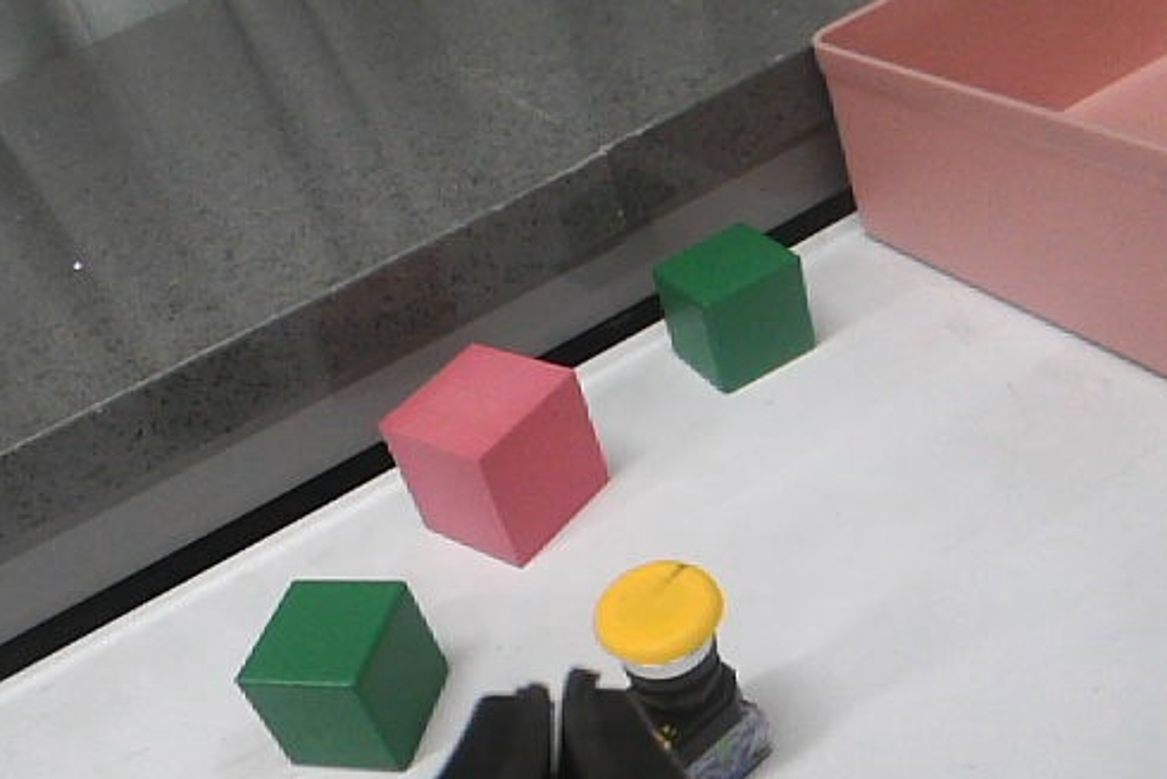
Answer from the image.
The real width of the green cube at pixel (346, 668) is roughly 75 mm.
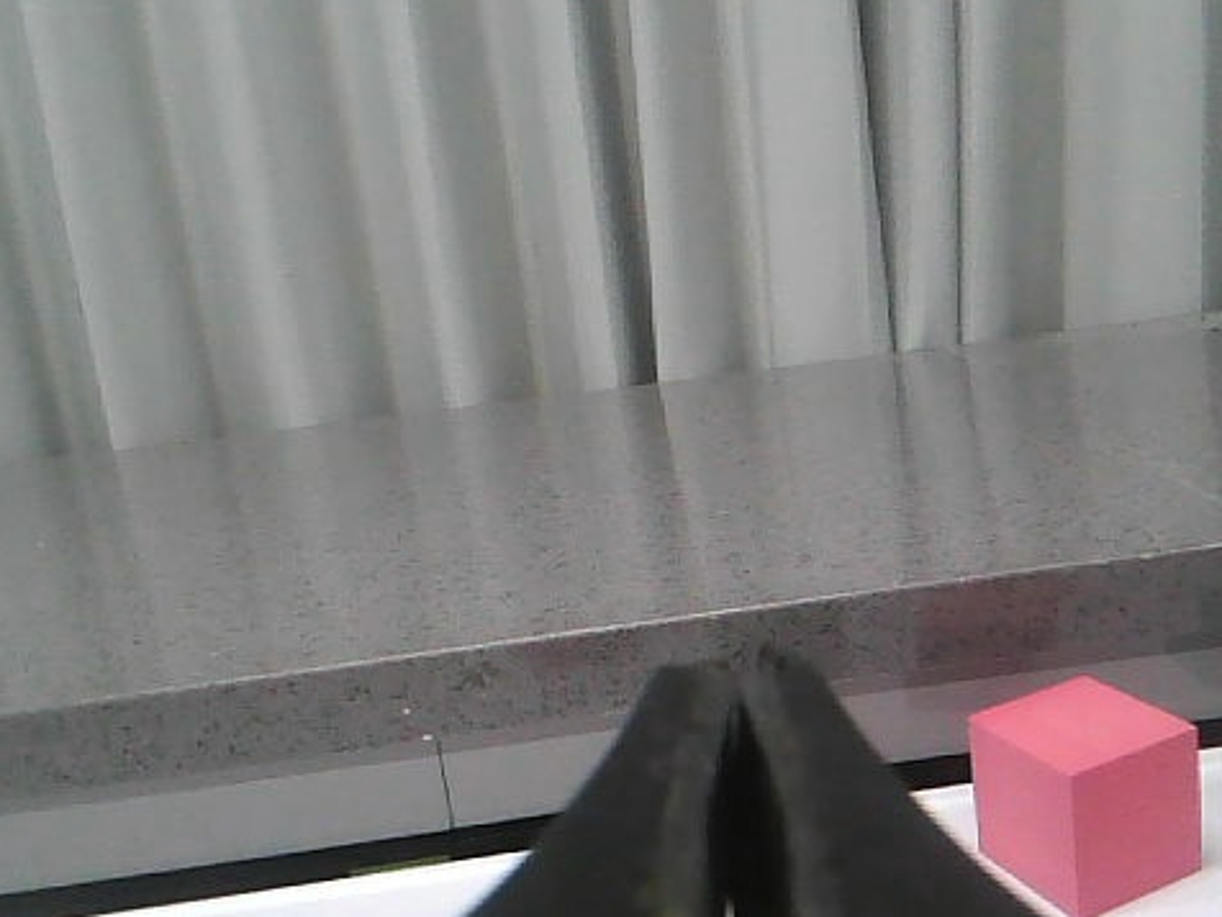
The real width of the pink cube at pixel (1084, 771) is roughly 85 mm.
